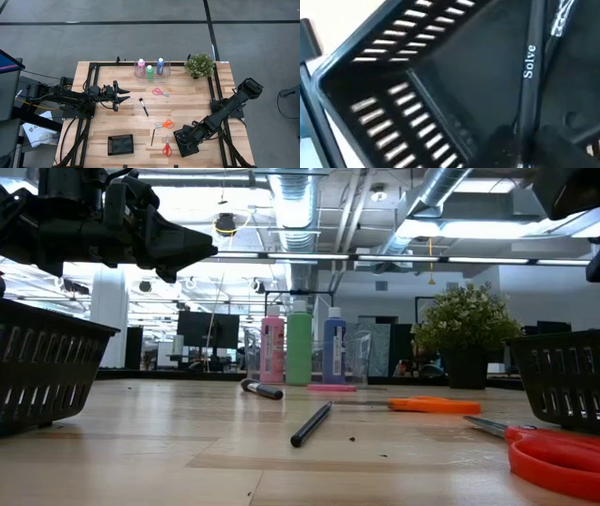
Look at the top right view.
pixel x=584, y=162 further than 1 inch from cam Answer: yes
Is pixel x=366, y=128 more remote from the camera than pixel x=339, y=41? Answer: no
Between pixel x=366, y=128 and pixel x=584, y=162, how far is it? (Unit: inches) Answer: 4.3 inches
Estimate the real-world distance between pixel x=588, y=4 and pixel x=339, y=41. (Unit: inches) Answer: 5.8 inches
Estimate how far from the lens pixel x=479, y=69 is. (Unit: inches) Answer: 6.9 inches
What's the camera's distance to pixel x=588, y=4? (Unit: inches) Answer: 5.6 inches
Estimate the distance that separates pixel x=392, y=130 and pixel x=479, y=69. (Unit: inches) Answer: 2.1 inches
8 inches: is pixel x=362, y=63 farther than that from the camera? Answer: no
